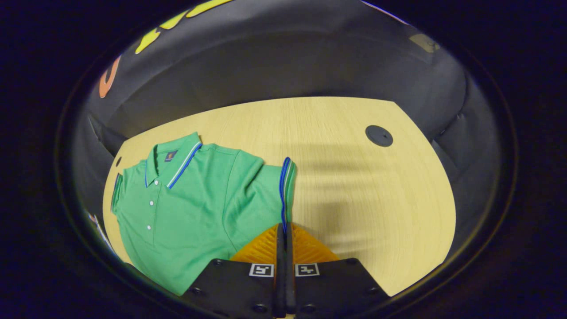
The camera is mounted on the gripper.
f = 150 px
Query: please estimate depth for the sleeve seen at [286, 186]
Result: 17.2 cm.
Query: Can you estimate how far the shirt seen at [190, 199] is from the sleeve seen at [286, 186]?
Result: 14.2 cm.
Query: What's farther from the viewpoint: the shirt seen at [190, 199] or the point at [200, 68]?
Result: The point at [200, 68].
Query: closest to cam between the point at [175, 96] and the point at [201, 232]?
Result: The point at [201, 232].
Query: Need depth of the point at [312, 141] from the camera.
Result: 21.6 cm.
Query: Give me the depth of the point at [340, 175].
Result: 17.9 cm.
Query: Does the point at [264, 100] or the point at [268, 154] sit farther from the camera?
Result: The point at [264, 100].
